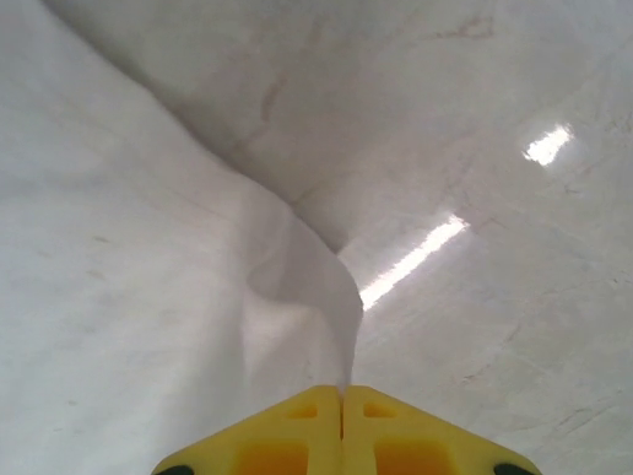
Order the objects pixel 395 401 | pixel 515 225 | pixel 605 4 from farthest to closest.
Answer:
pixel 515 225, pixel 605 4, pixel 395 401

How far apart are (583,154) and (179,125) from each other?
0.344ft

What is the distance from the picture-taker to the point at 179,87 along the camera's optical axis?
0.380 feet

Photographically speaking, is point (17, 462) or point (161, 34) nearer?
point (161, 34)

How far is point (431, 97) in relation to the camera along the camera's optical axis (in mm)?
118

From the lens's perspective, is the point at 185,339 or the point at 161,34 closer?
the point at 161,34

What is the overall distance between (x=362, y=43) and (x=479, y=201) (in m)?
0.052

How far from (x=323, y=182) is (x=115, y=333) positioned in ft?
0.254

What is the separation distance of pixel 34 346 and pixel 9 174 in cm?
5.4

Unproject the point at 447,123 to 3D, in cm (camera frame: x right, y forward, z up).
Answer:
(3.3, 12.0, 2.9)

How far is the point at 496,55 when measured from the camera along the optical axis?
114 millimetres

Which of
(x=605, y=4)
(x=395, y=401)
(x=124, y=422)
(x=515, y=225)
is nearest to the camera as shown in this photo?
(x=395, y=401)

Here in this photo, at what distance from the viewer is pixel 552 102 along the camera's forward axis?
0.119m

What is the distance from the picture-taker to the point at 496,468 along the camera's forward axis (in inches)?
2.40

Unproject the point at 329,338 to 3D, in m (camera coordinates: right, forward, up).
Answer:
(0.004, 0.144, -0.030)

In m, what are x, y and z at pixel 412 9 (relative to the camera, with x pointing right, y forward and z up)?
(0.022, 0.109, 0.053)

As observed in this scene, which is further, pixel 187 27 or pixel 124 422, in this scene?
pixel 124 422

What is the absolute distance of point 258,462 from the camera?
2.84 inches

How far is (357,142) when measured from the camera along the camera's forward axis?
12.2 cm

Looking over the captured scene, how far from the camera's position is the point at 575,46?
113 millimetres

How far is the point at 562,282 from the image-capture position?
14.1 cm

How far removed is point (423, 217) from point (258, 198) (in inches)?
1.78
